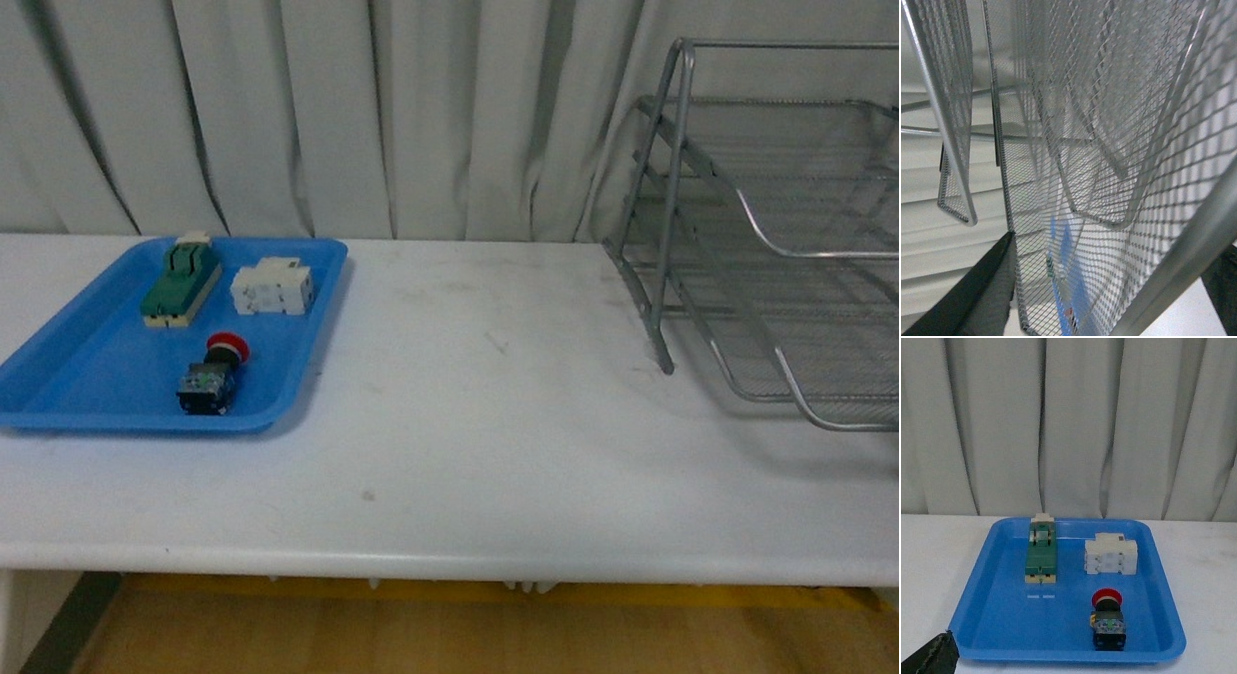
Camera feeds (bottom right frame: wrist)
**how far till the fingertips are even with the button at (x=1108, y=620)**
28.3 centimetres

